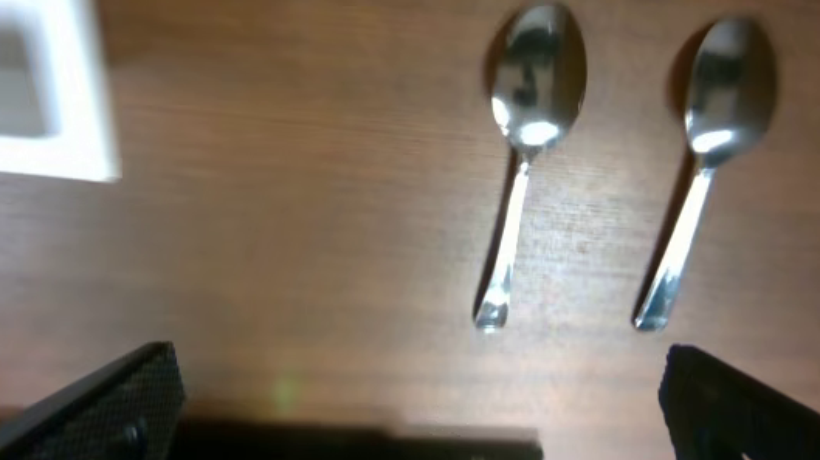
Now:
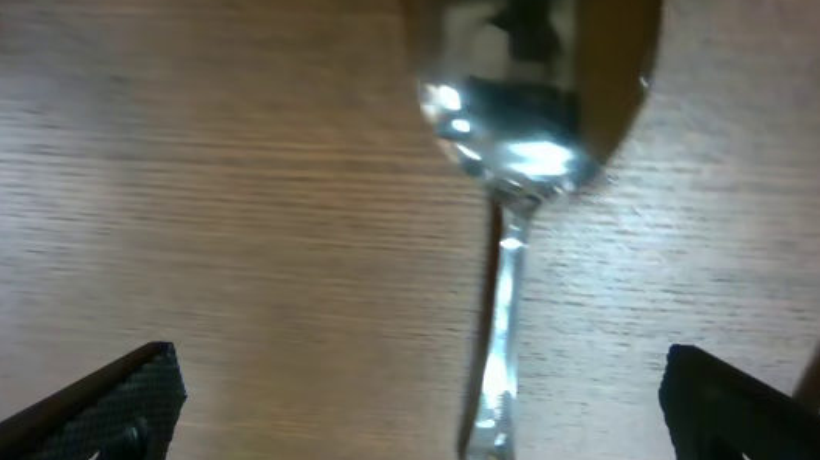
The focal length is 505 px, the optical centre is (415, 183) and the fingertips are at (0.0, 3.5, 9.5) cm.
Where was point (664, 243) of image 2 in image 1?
[587, 180]
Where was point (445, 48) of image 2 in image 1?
[497, 82]
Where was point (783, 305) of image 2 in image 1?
[639, 214]
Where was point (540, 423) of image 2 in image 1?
[521, 290]
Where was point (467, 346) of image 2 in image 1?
[488, 237]
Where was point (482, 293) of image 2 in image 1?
[500, 204]
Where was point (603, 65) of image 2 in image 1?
[563, 97]
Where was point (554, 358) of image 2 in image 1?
[532, 245]
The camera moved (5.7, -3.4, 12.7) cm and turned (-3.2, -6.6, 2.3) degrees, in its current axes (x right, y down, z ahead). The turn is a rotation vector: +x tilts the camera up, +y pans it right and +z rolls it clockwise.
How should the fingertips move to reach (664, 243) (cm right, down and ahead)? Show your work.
In image 1: (587, 180)
Lens distortion: small
With the camera's turn undone = (587, 180) rotated by (3.2, 6.6, -2.3) degrees = (655, 142)
Shift in y = 142 - 243 = -101 px
Pixels from centre = 142 - 183 = -41 px
Depth = (focal length * move down - pixels from centre * move ahead) / shift = (505 * (-3.4) - (-41) * 12.7) / (-101) = (-1717 - (-520.7)) / (-101) = -1196.3 / (-101) = 11.8 cm
Right of the camera = (x - centre x) * depth / focal length = (664 - 415) * 11.8 / 505 = 5.8 cm
Down from the camera = (y - centre y) * depth / focal length = (243 - 183) * 11.8 / 505 = 1.4 cm
Offset = (right, down, depth) - fingertips = (5.8, 1.4, 11.8) - (0.0, 3.5, 9.5) = (5.8, -2.1, 2.3) cm
Would closing now pinch that exact spot? no
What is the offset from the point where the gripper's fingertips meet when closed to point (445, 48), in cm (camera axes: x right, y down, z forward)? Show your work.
In image 1: (497, 82)
Lens distortion: small
With the camera's turn undone = (497, 82) rotated by (3.2, 6.6, -2.3) degrees = (555, 45)
Shift in x = 555 - 445 = 110 px
Pixels from centre = 555 - 415 = 140 px
Depth = (focal length * move right - pixels from centre * move ahead) / shift = (505 * 5.7 - 140 * 12.7) / 110 = (2878.5 - 1778) / 110 = 1100.5 / 110 = 10.0 cm
Right of the camera = (x - centre x) * depth / focal length = (445 - 415) * 10.0 / 505 = 0.6 cm
Down from the camera = (y - centre y) * depth / focal length = (48 - 183) * 10.0 / 505 = -2.7 cm
Offset = (right, down, depth) - fingertips = (0.6, -2.7, 10.0) - (0.0, 3.5, 9.5) = (0.6, -6.2, 0.5) cm
Would closing now pinch that exact spot? no
